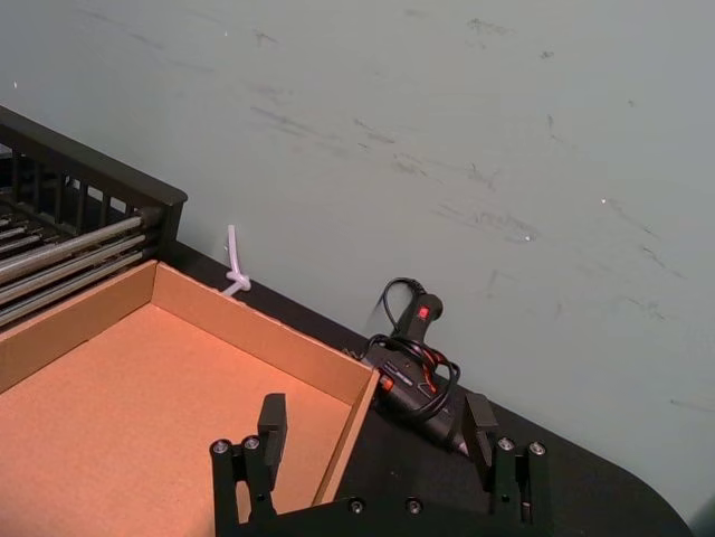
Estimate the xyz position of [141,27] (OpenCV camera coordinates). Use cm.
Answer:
(-20.1, -22.7, 39.9)

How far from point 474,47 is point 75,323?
0.340 metres

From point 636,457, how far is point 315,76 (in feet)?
1.464

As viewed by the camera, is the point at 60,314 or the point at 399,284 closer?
the point at 60,314

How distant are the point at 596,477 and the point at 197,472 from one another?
323 mm

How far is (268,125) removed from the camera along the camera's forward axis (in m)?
0.393

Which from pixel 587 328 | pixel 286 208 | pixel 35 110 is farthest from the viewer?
pixel 35 110

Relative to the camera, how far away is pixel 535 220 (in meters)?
0.357

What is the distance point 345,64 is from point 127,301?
25.3cm

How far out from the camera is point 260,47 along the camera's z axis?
372mm

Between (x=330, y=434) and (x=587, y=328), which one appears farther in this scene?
(x=587, y=328)

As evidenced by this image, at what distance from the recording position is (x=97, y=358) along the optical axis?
29.3 cm

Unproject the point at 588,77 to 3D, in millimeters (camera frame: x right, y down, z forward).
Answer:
(164, -142, 313)

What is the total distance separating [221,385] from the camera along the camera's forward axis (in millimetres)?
313

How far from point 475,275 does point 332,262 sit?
5.23 inches

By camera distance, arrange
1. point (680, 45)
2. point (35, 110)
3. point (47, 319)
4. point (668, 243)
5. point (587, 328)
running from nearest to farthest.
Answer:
point (47, 319) < point (680, 45) < point (668, 243) < point (587, 328) < point (35, 110)

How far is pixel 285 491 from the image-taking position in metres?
0.259

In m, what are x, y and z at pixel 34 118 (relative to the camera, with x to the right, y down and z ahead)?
(-0.356, -0.171, 0.476)

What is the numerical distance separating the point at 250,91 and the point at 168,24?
9.7cm

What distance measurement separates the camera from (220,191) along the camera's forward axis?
16.99 inches

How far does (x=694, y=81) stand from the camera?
0.974 feet

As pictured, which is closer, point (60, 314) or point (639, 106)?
point (60, 314)

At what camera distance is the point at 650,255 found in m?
0.341
